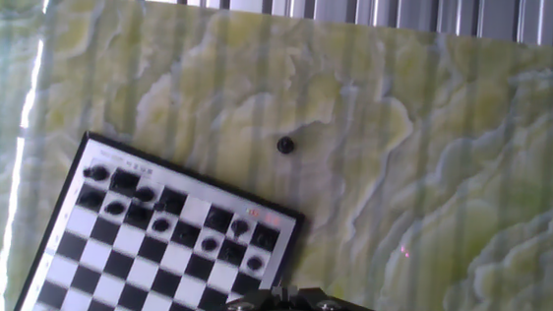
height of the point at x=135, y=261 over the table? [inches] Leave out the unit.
0.6
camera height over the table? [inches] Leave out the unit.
15.7
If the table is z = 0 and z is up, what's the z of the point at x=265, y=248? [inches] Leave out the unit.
0.6
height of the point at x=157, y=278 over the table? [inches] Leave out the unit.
0.6
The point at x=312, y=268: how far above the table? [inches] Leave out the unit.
0.0
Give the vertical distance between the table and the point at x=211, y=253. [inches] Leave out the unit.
0.6
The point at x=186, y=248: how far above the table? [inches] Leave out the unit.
0.6
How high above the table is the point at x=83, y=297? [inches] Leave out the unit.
0.6
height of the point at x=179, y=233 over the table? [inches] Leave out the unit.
0.6
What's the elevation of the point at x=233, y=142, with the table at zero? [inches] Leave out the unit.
0.0
